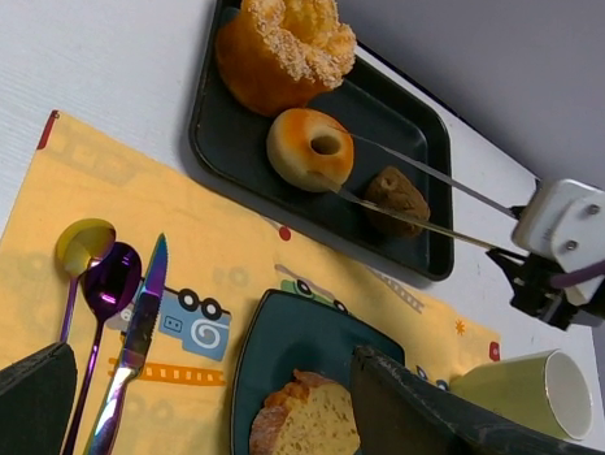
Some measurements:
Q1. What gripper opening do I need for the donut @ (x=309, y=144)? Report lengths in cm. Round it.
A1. 9 cm

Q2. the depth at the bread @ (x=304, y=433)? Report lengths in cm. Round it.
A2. 39 cm

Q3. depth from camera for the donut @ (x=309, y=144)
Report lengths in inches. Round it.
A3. 19 in

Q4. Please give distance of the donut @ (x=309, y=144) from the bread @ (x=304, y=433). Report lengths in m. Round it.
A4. 0.26 m

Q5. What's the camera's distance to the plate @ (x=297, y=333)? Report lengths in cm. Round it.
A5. 44 cm

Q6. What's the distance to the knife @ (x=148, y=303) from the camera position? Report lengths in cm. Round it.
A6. 39 cm

